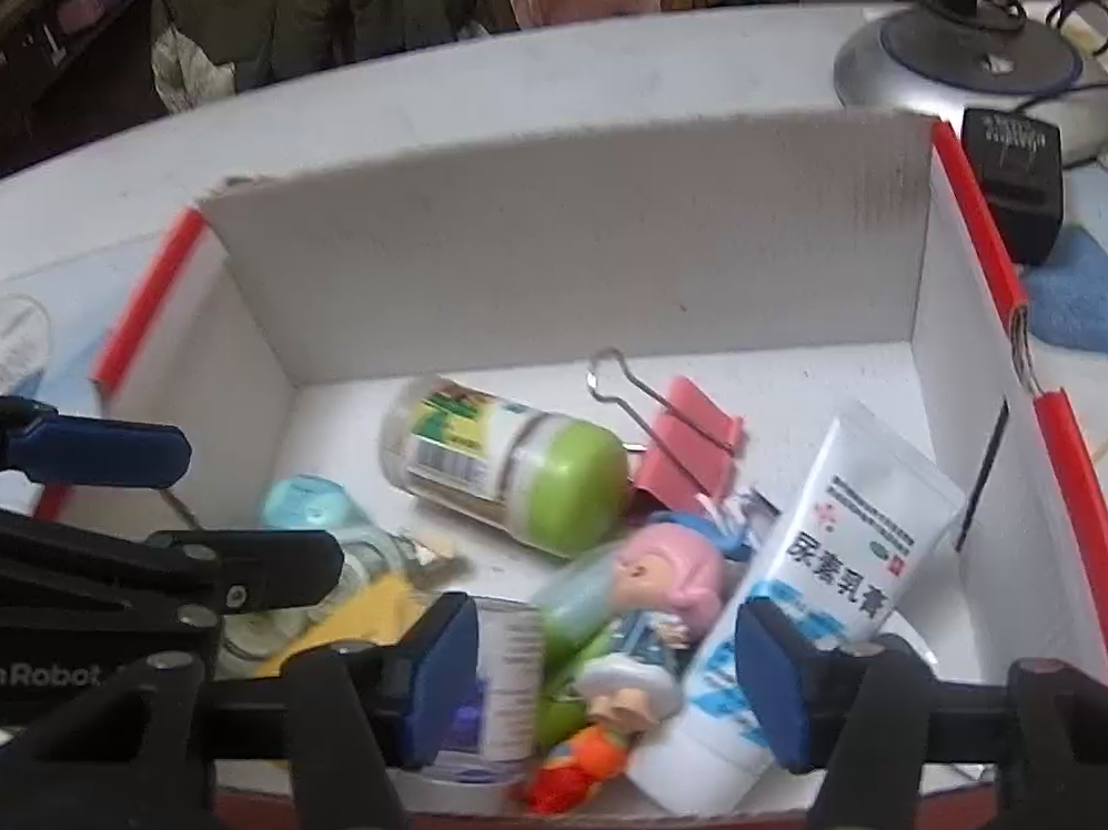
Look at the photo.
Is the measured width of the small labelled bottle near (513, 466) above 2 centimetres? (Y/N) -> Y
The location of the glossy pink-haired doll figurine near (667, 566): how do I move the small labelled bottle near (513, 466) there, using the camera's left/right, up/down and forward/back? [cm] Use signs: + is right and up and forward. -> [4.6, -2.5, -3.6]
